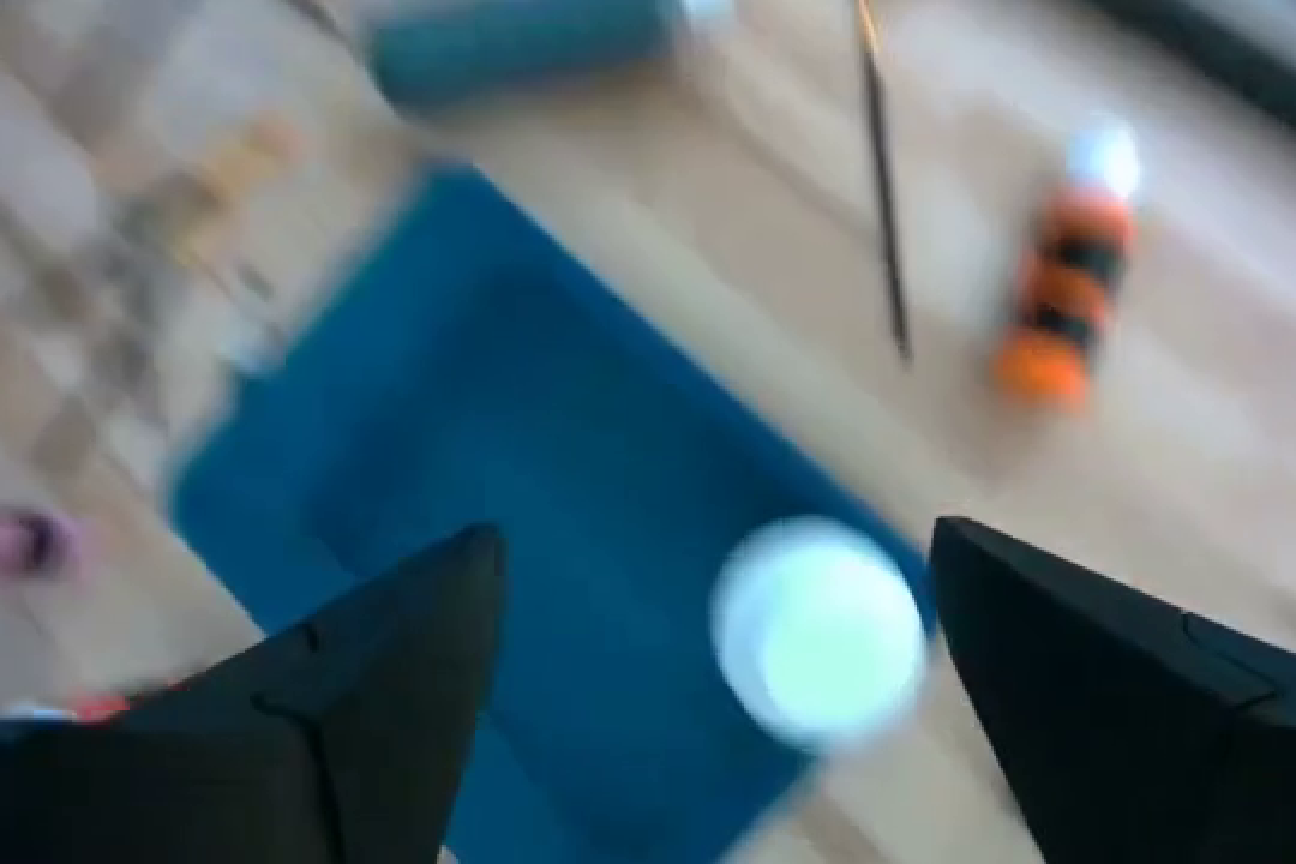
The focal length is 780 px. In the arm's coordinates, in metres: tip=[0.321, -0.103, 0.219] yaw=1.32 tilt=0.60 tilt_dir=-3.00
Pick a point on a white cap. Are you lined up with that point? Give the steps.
White cap: at (814, 625)
Spot straight below the gripper: (790, 562)
Offset right in the image ~ 0.005 m
Offset up in the image ~ -0.013 m
Image right, in the arm's axes = (cos(yaw), sin(yaw)) = (cos(1.32), sin(1.32)) = (0.248, 0.969)
Image up, in the arm's axes = (-sin(yaw), cos(yaw)) = (-0.969, 0.248)
Move = offset right * image right + offset up * image up = 0.005 * (0.248, 0.969) + (-0.013) * (-0.969, 0.248) = (0.014, 0.002) m
Target = tip + move = (0.321, -0.103) + (0.014, 0.002) = (0.335, -0.101) m
Distance to move = sqrt(0.014**2 + 0.002**2) = 0.014 m
Lined up (within 0.02 m)? 0.014 < 0.02, so yes
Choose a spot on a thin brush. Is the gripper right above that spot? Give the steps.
Thin brush: at (867, 44)
Spot straight below the gripper: (790, 562)
Offset right in the image ~ 0.026 m
Offset up in the image ~ 0.231 m
Image right, in the arm's axes = (cos(yaw), sin(yaw)) = (cos(1.32), sin(1.32)) = (0.248, 0.969)
Image up, in the arm's axes = (-sin(yaw), cos(yaw)) = (-0.969, 0.248)
Move = offset right * image right + offset up * image up = 0.026 * (0.248, 0.969) + 0.231 * (-0.969, 0.248) = (-0.217, 0.082) m
Target = tip + move = (0.321, -0.103) + (-0.217, 0.082) = (0.104, -0.021) m
Distance to move = sqrt((-0.217)**2 + 0.082**2) = 0.232 m
Lined up (within 0.02 m)? 0.232 >= 0.02, so no
